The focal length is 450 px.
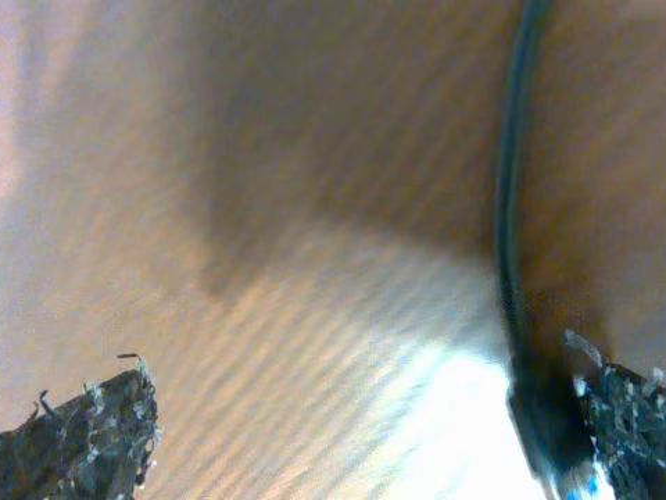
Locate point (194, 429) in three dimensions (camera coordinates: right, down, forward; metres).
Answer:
(-0.042, 0.055, 0.140)

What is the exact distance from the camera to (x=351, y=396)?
114mm

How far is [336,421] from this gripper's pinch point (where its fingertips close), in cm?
2.6

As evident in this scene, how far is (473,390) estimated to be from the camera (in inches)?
3.96

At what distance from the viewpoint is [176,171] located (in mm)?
114

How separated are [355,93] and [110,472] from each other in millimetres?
88

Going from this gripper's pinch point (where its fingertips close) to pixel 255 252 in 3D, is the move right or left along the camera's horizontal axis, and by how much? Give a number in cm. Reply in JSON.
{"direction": "left", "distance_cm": 2.5}

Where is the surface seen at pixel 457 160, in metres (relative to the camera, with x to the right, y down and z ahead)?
(0.025, -0.018, 0.088)

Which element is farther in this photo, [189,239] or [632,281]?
[189,239]

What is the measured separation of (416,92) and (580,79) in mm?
29

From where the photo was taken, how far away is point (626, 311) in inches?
3.28

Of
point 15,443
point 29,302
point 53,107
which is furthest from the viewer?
point 29,302

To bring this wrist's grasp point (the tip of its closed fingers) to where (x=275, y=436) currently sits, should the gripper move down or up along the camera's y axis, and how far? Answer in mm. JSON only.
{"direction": "down", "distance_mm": 18}

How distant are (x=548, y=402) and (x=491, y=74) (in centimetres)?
6.9

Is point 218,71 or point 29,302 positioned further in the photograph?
point 29,302

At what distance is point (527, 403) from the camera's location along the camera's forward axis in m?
0.096

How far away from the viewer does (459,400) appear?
0.103 meters

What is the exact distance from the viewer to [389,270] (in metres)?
0.100

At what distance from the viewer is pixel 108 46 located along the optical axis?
0.111 metres

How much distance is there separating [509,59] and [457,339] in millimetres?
58

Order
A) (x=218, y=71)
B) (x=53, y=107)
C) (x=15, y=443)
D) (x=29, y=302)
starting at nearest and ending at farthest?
(x=15, y=443)
(x=218, y=71)
(x=53, y=107)
(x=29, y=302)

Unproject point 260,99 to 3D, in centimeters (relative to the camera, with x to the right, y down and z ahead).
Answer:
(-1.6, -3.3, 10.0)

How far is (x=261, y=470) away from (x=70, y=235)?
8.9cm

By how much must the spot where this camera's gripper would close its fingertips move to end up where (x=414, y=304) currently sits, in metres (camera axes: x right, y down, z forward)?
(0.012, -0.022, 0.005)

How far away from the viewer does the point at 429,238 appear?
0.310 ft

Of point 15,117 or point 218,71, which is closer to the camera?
point 218,71

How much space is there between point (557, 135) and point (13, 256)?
15.9 cm
